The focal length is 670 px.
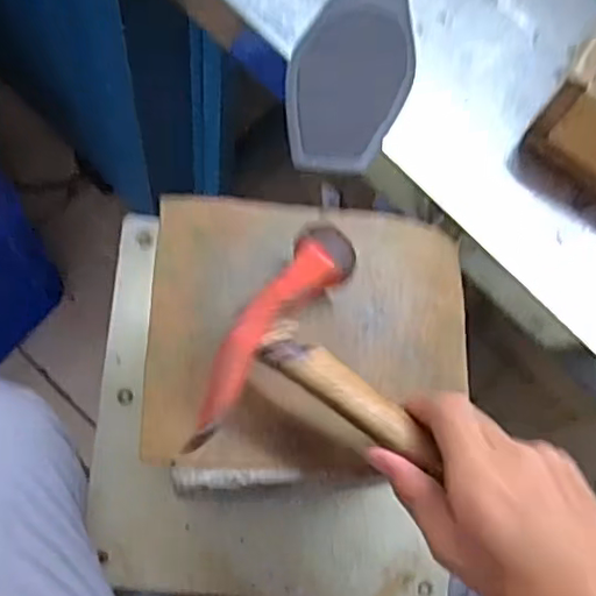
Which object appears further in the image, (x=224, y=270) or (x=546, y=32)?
(x=546, y=32)

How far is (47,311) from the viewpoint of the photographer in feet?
3.87

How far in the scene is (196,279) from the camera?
0.38 metres

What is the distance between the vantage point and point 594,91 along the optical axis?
1.416 feet

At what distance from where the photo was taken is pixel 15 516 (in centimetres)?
38.9

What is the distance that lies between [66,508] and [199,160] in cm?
69.9

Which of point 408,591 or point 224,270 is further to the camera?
point 408,591

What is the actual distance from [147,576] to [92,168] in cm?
95.2

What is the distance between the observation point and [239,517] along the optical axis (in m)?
0.47

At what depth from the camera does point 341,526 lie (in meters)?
0.49

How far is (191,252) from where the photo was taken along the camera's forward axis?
38.6cm

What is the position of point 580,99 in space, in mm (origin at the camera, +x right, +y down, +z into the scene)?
(165, -108, 440)

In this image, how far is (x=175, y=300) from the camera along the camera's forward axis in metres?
0.37

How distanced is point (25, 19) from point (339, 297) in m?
0.85

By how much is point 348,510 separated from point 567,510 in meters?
0.23

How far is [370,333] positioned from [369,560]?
0.675 feet

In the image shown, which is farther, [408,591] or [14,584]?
[408,591]

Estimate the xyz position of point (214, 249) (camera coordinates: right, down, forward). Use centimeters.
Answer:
(-4.7, -2.2, 38.9)

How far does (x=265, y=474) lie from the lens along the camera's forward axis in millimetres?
352

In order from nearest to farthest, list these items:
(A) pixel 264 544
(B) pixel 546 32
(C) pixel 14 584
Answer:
(C) pixel 14 584 < (A) pixel 264 544 < (B) pixel 546 32

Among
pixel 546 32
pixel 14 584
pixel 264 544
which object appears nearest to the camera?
pixel 14 584

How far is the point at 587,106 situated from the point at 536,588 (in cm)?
29.1

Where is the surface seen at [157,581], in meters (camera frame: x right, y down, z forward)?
(-0.103, 0.208, 0.452)
